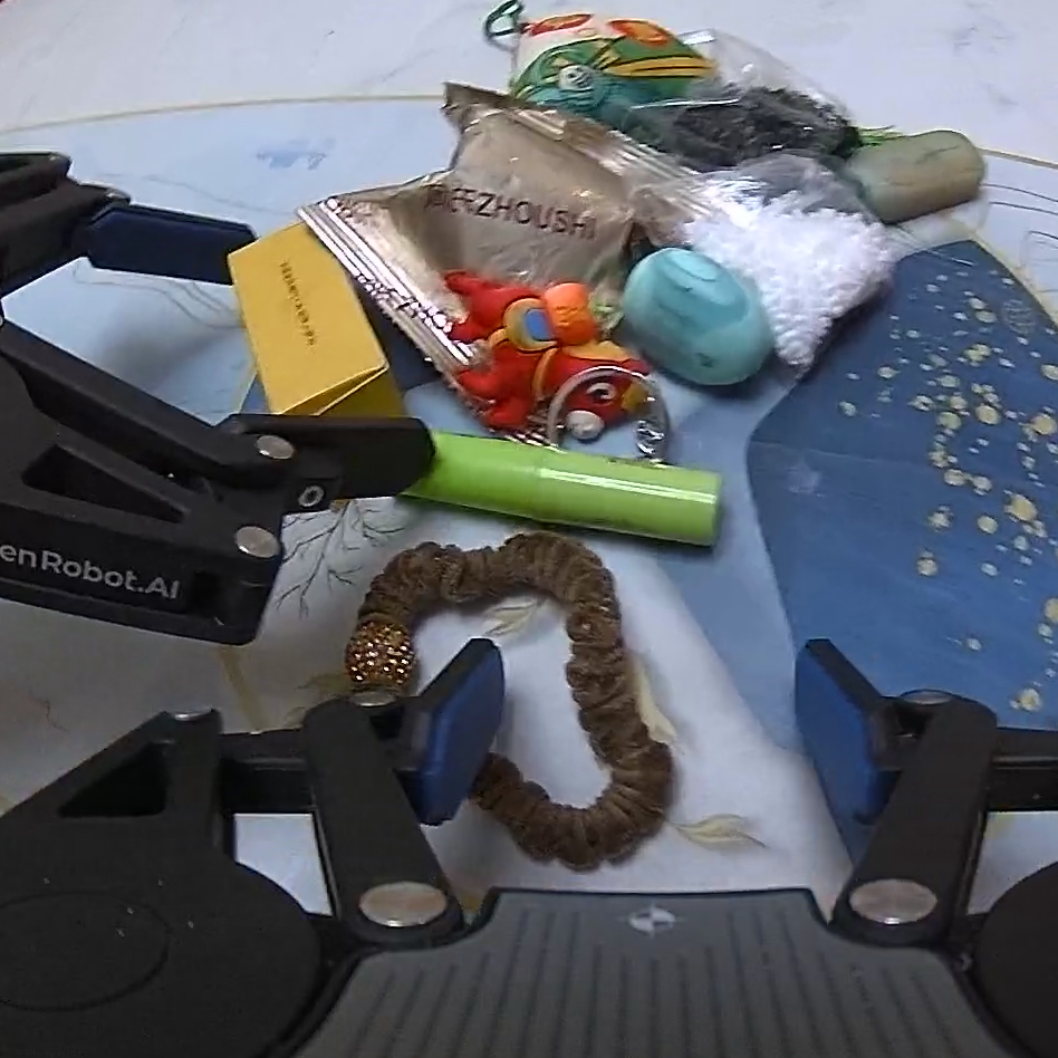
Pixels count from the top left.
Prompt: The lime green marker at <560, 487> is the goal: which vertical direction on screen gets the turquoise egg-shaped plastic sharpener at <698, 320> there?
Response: down

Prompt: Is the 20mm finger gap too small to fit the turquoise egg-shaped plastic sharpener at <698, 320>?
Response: yes

